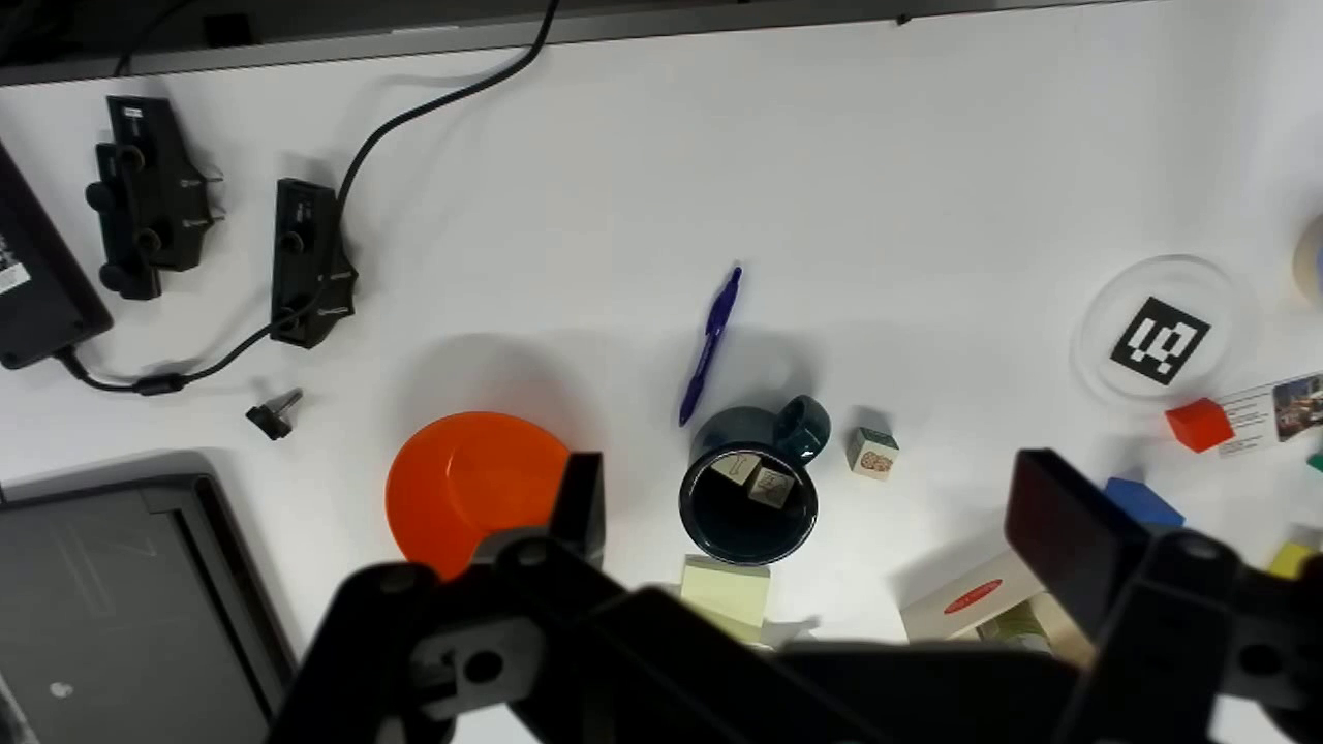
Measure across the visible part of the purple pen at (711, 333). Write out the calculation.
True size ≈ 14.4 cm
Edge pixels: (679, 425), (737, 263)
Size in the image = sqrt((737 - 679)^2 + (425 - 263)^2) = 172 px
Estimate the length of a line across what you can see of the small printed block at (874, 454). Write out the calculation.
True size ≈ 4.1 cm
Edge pixels: (847, 444), (894, 461)
Size in the image = sqrt((894 - 847)^2 + (461 - 444)^2) = 50 px
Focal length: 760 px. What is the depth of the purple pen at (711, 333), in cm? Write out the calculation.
Depth = focal length * true size / size in the image = 760 * 14.4 / 172 = 63.6 cm
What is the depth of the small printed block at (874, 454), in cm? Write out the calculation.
Depth = focal length * true size / size in the image = 760 * 4.1 / 50 = 62.3 cm
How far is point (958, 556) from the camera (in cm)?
66.5
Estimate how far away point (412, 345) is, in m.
0.65
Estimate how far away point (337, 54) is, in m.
0.58
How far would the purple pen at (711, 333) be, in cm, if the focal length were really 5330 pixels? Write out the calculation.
Depth = focal length * true size / size in the image = 5330 * 14.4 / 172 = 446.2 cm
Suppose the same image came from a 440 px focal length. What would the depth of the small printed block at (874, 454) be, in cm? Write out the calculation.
Depth = focal length * true size / size in the image = 440 * 4.1 / 50 = 36.1 cm
